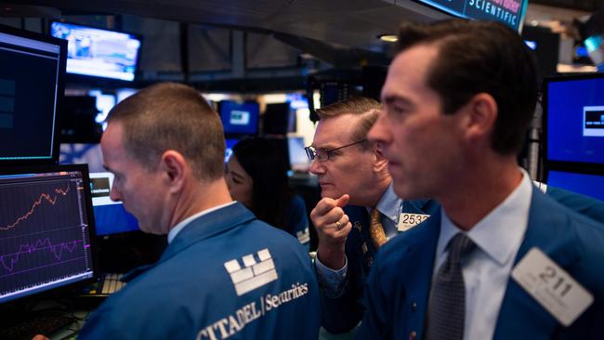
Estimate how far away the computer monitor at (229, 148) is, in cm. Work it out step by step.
Edges: (237, 138), (225, 162)
Physical size: about 25.3 cm
Size in pixels = sqrt((237 - 225)^2 + (162 - 138)^2) = 27 px
Focal length: about 510 px
Depth = focal length * physical size / size in pixels = 510 * 25.3 / 27 = 477.9 cm
